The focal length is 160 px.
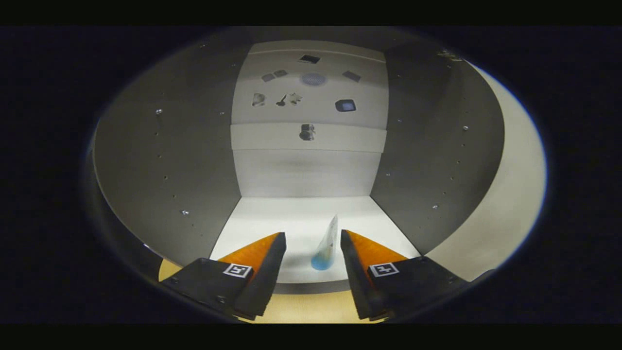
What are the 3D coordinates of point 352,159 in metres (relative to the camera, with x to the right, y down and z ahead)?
(0.100, -0.067, 0.418)

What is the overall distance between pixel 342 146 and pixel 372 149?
8.8 centimetres

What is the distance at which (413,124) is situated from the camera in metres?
0.255

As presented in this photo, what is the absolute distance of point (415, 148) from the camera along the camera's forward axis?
25.9cm

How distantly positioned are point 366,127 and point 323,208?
0.266 meters

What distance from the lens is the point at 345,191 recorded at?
1.516 feet

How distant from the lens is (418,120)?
23.6 cm

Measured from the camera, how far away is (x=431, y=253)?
189 mm

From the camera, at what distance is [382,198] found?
40.1 centimetres

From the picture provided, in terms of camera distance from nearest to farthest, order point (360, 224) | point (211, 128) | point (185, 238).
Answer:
point (185, 238) → point (211, 128) → point (360, 224)

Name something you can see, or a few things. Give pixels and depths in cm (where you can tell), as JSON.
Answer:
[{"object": "white cabinet door", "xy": [515, 194]}, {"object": "white floor", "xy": [302, 213], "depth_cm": 38.1}, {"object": "open cabinet", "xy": [170, 160]}, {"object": "light wooden tabletop", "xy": [302, 308]}, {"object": "small tapered tube", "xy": [326, 245]}]

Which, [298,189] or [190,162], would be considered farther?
[298,189]

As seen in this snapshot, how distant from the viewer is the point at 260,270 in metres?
0.081

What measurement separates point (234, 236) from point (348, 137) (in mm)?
377

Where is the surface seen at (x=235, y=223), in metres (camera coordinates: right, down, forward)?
(-0.182, 0.110, 0.320)

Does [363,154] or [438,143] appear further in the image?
[363,154]

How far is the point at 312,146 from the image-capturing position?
388 mm

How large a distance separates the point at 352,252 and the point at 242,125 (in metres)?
0.379
